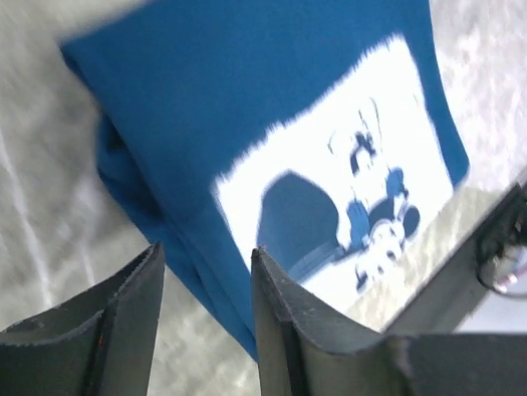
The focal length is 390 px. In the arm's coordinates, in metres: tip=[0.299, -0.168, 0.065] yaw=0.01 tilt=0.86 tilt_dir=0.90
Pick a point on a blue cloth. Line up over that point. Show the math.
Blue cloth: at (276, 119)
Spot straight below the gripper: (148, 224)
Offset right in the image ≈ 0.062 m
Offset up in the image ≈ 0.049 m
Image right, in the arm's axes = (cos(yaw), sin(yaw)) = (cos(0.01), sin(0.01)) = (1.000, 0.010)
Image up, in the arm's axes = (-sin(yaw), cos(yaw)) = (-0.010, 1.000)
Move = offset right × image right + offset up × image up = 0.062 × (1.000, 0.010) + 0.049 × (-0.010, 1.000) = (0.062, 0.050) m
Target = tip + move = (0.299, -0.168) + (0.062, 0.050) = (0.361, -0.118) m
Length of the move = √(0.062² + 0.050²) = 0.080 m
Lined up before the move (within 0.02 m)? 0.080 ≥ 0.02, so no
